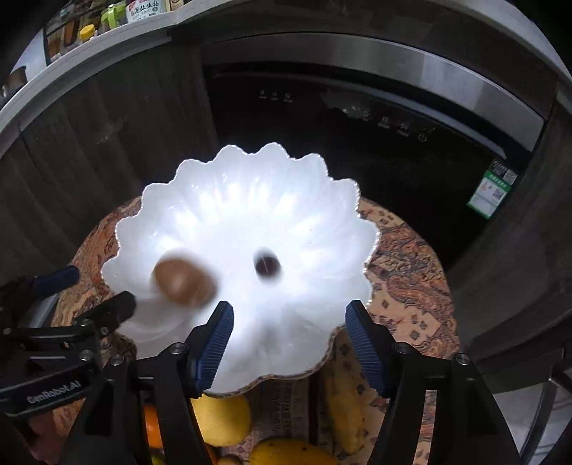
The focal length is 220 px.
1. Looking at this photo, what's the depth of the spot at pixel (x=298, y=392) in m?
About 0.170 m.
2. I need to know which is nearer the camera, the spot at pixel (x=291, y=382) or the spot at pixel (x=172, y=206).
Closer: the spot at pixel (x=291, y=382)
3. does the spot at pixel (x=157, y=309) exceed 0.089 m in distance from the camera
Yep.
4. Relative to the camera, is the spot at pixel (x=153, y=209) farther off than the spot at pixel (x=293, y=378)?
Yep.
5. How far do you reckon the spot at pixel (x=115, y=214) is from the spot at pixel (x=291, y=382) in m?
My estimate is 0.407 m.
